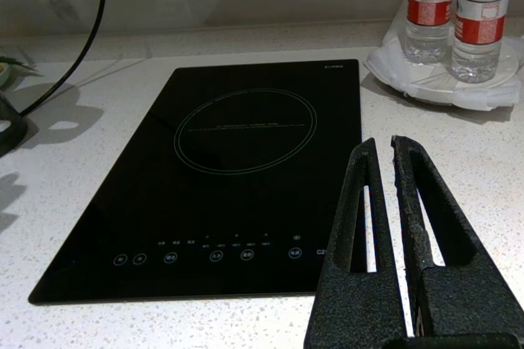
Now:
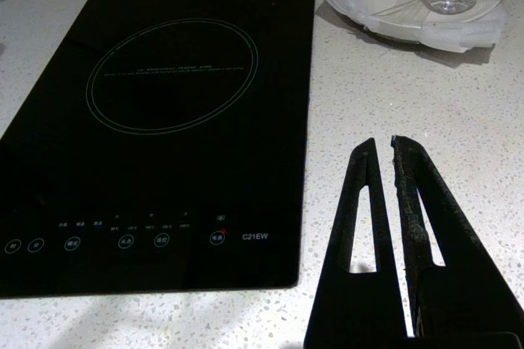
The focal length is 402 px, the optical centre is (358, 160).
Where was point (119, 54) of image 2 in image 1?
[199, 115]
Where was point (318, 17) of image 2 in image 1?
[363, 87]
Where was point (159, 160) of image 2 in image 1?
[240, 194]
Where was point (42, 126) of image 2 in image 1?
[138, 168]
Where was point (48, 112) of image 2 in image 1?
[142, 158]
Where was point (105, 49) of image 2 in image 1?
[188, 111]
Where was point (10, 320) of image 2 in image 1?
[118, 320]
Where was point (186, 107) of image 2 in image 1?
[259, 154]
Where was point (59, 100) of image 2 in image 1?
[151, 149]
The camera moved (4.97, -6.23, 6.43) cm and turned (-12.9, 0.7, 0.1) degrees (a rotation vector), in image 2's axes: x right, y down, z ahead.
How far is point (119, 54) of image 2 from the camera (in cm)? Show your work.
Match in image 1: (199, 115)
Lens distortion: small
Corrected for the turn = (199, 115) rotated by (12.9, -0.7, -0.1) degrees = (185, 19)
Parallax in x = 185 - 119 = 66 px
Pixels from centre = 185 - 358 = -173 px
Depth = (focal length * move right - pixels from centre * move ahead) / parallax = (402 * 4.97 - (-173) * 6.43) / 66 = (1997.94 - (-1112.39)) / 66 = 3110.33 / 66 = 47.1 cm
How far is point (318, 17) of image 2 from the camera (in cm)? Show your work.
Match in image 1: (363, 87)
Lens distortion: small
Corrected for the turn = (363, 87) rotated by (12.9, -0.7, -0.1) degrees = (358, -12)
Parallax in x = 358 - 318 = 40 px
Pixels from centre = 358 - 358 = 0 px
Depth = (focal length * move right - pixels from centre * move ahead) / parallax = (402 * 4.97 - 0 * 6.43) / 40 = (1997.94 - 0) / 40 = 1997.94 / 40 = 49.9 cm
